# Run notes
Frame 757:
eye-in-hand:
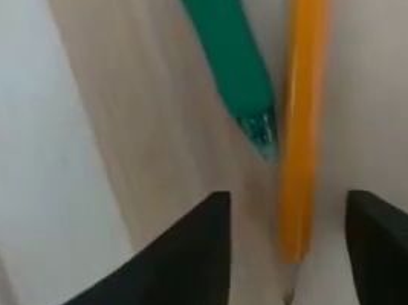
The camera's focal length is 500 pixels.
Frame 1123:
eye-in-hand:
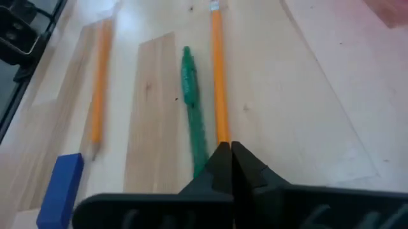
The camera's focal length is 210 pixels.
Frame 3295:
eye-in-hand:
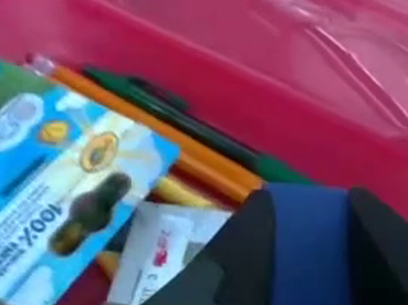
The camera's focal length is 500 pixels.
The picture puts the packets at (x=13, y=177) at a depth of 163 mm.
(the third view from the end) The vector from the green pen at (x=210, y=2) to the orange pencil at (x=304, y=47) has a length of 18 mm.
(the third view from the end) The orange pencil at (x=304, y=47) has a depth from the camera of 85 mm.
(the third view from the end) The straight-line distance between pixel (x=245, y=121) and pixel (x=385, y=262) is 35 mm.
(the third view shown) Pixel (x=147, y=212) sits 171 mm from the camera.
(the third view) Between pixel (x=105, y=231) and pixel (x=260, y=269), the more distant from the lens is pixel (x=105, y=231).
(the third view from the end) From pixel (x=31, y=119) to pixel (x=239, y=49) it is 46 mm.
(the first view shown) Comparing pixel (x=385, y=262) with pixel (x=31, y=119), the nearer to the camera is pixel (x=385, y=262).
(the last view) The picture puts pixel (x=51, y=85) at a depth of 190 mm.
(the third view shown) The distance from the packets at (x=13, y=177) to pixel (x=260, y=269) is 116 mm.
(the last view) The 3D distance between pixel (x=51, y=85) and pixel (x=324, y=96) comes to 130 mm.
